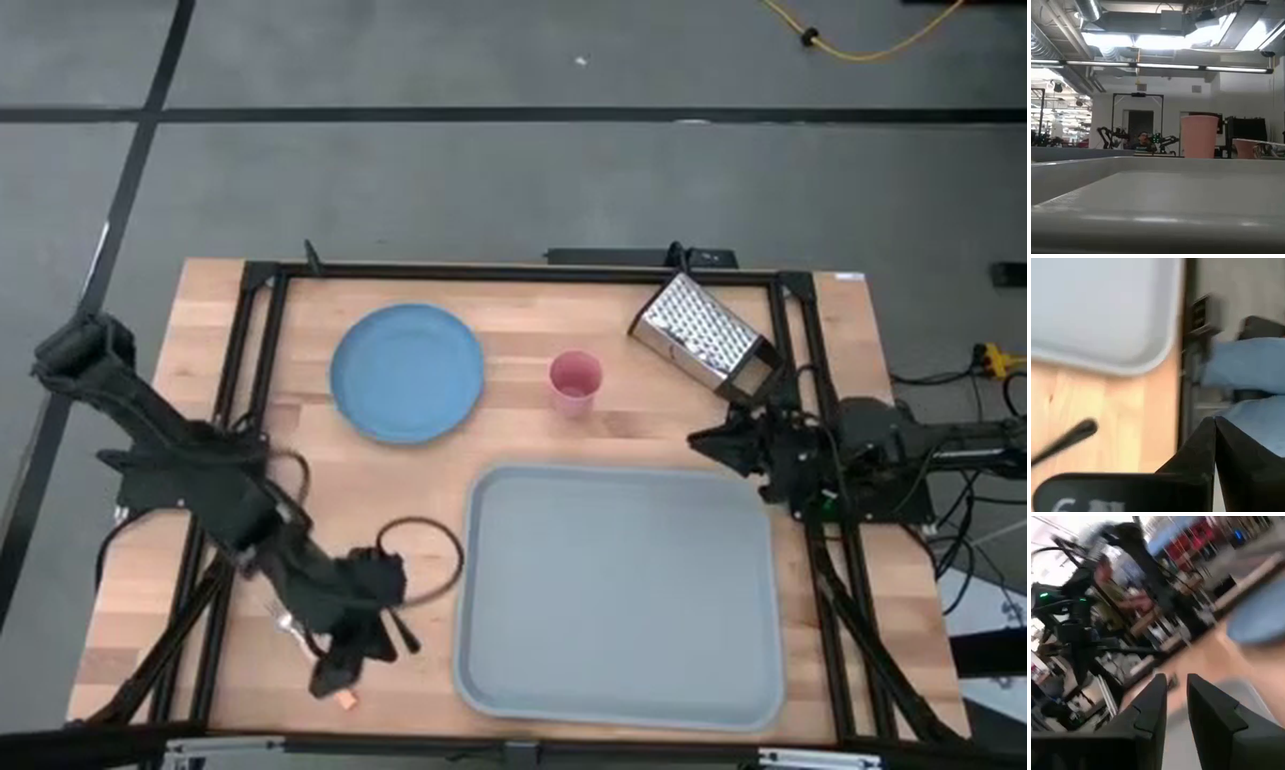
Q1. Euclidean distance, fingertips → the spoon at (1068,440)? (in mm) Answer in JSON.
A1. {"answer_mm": 165}

